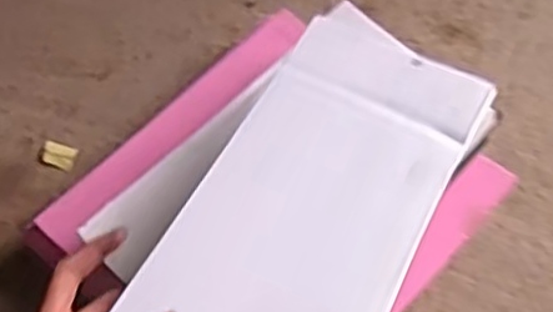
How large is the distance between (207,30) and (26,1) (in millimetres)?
173

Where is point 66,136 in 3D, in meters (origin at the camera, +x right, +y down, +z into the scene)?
(-0.182, -0.017, 0.705)

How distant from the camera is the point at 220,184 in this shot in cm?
50.2

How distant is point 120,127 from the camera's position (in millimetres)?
717

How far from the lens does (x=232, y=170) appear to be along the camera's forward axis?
0.509 metres

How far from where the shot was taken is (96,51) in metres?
0.752

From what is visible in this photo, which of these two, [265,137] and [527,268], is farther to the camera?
[527,268]

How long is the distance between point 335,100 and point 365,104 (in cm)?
2.0

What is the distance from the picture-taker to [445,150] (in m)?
0.531

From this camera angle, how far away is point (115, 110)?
2.377ft

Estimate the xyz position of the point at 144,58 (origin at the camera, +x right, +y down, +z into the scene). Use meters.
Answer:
(-0.121, -0.089, 0.750)

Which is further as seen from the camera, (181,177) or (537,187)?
(537,187)

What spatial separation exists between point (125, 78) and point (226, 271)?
314mm

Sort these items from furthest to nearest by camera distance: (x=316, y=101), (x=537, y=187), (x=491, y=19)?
(x=491, y=19), (x=537, y=187), (x=316, y=101)

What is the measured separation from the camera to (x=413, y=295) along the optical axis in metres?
0.638

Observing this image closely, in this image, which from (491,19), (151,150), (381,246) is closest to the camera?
(381,246)

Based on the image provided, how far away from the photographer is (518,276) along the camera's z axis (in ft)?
2.212

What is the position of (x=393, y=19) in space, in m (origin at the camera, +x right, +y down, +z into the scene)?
(0.113, -0.131, 0.801)

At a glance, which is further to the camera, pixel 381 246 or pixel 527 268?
pixel 527 268

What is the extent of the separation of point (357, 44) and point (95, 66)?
0.277 meters

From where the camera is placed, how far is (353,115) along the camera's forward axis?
0.539 m

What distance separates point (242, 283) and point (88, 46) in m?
0.365

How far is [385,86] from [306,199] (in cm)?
10.3
